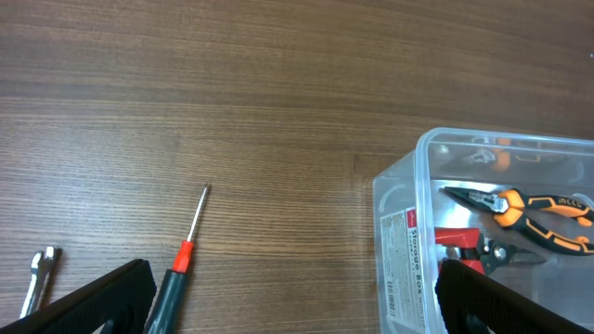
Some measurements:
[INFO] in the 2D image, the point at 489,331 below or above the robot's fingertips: below
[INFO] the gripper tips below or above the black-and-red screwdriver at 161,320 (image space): above
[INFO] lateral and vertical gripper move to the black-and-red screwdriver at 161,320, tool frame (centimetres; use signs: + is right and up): (-9.7, -12.2)
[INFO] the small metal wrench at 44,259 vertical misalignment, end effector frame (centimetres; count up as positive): -8.5
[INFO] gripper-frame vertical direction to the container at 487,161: down
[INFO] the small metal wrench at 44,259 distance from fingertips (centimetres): 22.7
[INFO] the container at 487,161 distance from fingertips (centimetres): 23.6
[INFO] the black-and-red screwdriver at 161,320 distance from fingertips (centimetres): 17.3
